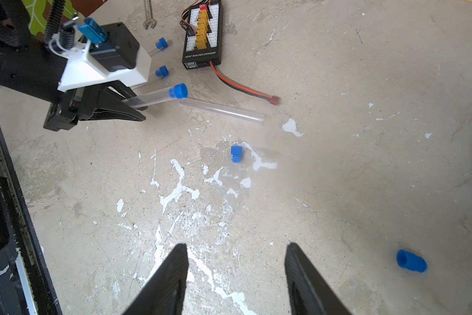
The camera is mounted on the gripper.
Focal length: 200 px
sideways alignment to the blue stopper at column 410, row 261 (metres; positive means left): -0.172
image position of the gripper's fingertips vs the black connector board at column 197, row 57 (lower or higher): lower
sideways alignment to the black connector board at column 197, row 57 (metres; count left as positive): +0.069
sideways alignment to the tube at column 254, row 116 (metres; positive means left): -0.028
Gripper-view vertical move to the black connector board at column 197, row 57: up
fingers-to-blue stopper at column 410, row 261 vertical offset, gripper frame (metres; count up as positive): -0.100
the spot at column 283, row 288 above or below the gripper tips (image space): below
